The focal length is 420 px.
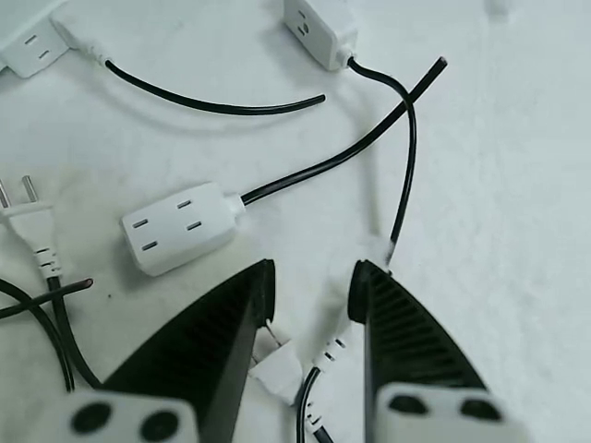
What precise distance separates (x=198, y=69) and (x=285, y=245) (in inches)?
4.64

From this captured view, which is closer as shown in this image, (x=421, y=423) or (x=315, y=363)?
(x=421, y=423)

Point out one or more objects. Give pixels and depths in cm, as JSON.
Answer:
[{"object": "loose two-prong plug", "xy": [25, 215], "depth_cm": 19.6}]

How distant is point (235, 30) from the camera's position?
0.824 feet

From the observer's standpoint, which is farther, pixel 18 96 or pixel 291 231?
pixel 18 96

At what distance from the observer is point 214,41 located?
248mm

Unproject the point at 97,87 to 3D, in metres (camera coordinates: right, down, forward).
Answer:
(-0.118, -0.076, 0.237)

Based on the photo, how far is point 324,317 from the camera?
0.650 ft

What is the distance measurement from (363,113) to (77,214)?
6.32 inches

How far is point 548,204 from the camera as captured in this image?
0.219 metres

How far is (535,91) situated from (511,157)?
47mm

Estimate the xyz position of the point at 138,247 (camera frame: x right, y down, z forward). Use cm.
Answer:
(-7.4, 1.2, 18.7)

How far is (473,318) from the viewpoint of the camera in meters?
0.200

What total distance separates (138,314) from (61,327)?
0.109 ft

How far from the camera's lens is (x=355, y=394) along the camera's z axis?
18.8 centimetres

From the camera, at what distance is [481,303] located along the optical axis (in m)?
0.202

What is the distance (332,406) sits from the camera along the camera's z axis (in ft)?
0.608

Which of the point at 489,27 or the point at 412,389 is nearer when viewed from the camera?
the point at 412,389
